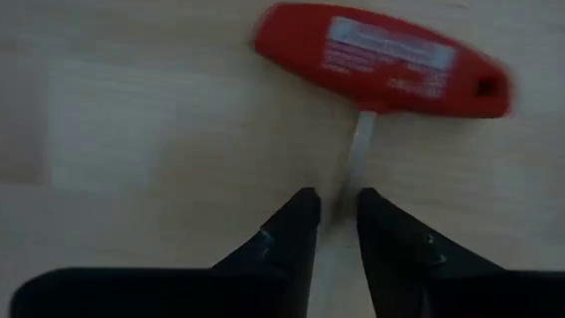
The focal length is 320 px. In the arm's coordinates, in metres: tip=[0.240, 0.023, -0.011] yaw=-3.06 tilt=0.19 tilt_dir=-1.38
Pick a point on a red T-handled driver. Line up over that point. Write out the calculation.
Red T-handled driver: pixel (382, 59)
Going straight down, the gripper lands at: (335, 195)
Gap right in the picture ≈ 0.011 m
Gap up in the picture ≈ 0.044 m
Picture right, in the arm's axes = (cos(yaw), sin(yaw)) = (cos(-3.06), sin(-3.06)) = (-0.997, -0.082)
Picture up, in the arm's axes = (-sin(yaw), cos(yaw)) = (0.082, -0.997)
Move = gap right × picture right + gap up × picture up = 0.011 × (-0.997, -0.082) + 0.044 × (0.082, -0.997) = (-0.007, -0.045) m
New position = tip + move = (0.240, 0.023) + (-0.007, -0.045) = (0.233, -0.022) m
Distance to move = √((-0.007)² + (-0.045)²) = 0.046 m
Lined up already (within 0.02 m)? 0.046 ≥ 0.02, so no
